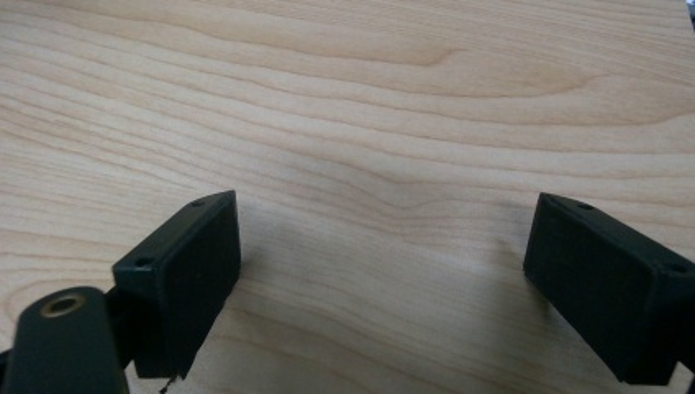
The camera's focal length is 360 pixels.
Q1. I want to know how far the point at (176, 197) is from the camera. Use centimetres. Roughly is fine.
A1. 11 centimetres

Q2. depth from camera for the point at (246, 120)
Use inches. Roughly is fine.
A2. 5 inches

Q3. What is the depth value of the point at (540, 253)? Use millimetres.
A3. 85 millimetres

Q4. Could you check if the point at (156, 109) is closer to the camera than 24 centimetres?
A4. Yes

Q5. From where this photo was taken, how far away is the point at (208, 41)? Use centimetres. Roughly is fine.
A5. 15 centimetres

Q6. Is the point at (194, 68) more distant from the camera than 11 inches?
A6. No

